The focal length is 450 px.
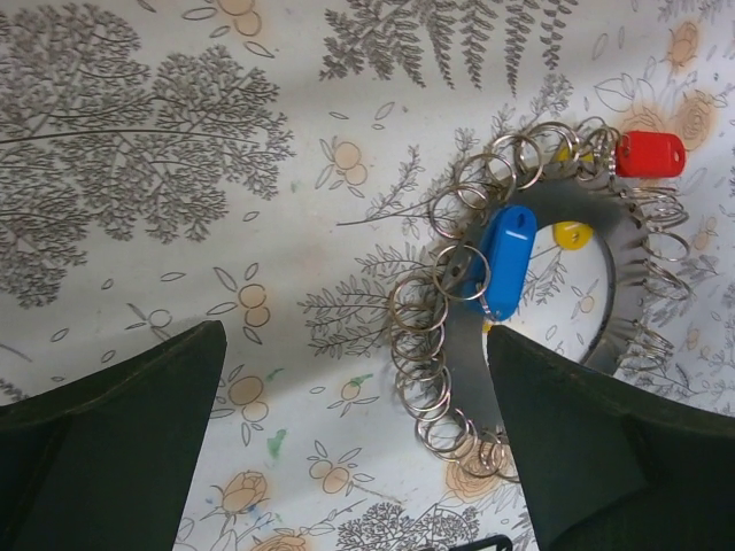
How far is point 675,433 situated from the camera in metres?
0.062

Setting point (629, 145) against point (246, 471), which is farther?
point (629, 145)

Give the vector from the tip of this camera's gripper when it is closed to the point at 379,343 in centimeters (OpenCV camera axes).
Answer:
(1.0, 0.9, 3.7)

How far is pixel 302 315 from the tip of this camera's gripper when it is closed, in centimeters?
2.9

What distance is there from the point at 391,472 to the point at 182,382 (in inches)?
4.86

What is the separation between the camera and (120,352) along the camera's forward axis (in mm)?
149

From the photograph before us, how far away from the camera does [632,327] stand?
0.248 m

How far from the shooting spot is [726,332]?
0.285 meters

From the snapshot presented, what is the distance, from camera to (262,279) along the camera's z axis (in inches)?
6.37

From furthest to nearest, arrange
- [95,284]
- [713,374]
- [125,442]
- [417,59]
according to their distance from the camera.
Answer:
[713,374] → [417,59] → [95,284] → [125,442]

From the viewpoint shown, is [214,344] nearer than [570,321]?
Yes

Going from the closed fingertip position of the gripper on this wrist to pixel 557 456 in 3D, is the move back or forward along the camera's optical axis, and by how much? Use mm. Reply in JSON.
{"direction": "back", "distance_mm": 53}

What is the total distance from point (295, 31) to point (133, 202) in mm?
76

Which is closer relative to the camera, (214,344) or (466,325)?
(214,344)

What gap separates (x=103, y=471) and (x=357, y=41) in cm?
14.7

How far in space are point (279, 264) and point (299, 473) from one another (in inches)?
3.50

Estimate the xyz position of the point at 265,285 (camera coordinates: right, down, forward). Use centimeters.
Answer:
(-3.3, 0.2, 16.3)

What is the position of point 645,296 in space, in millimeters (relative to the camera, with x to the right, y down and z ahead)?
(159, 9, 246)

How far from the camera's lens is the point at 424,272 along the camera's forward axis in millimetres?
187

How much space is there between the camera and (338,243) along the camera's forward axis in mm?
170

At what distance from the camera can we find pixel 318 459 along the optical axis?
0.188m

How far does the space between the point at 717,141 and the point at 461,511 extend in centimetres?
23.9

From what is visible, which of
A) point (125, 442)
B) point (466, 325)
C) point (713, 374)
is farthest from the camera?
point (713, 374)

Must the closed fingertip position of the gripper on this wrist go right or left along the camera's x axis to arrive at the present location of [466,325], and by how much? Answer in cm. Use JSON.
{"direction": "right", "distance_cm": 4.8}

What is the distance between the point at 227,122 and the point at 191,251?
0.044 metres

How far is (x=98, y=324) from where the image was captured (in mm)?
144

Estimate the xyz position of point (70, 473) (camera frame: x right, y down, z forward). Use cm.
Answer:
(-4.6, 3.1, 7.1)
